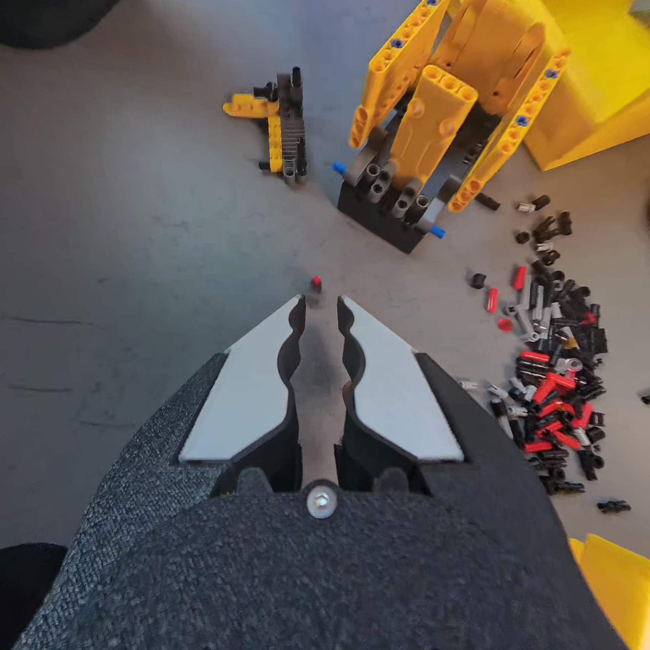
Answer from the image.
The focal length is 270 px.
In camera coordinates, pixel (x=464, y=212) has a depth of 7.4 inches.
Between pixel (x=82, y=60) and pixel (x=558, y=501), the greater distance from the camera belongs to pixel (x=82, y=60).
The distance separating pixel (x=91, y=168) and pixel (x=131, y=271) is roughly 3.0 inches.
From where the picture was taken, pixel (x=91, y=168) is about 6.8 inches away.
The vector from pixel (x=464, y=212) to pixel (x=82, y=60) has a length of 11.1 inches.
